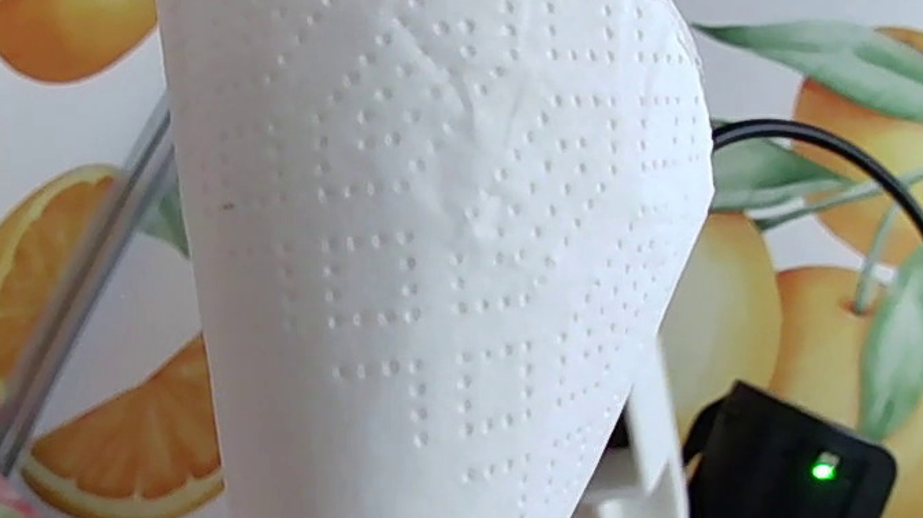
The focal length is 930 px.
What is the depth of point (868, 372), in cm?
65.1
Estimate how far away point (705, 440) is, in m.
0.295
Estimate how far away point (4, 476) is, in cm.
90.4
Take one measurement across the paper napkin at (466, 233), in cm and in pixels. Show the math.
True span: about 4.3 cm
Edges: (193, 266), (708, 205)
Span in pixels = sqrt((708 - 193)^2 + (266 - 205)^2) = 519 px
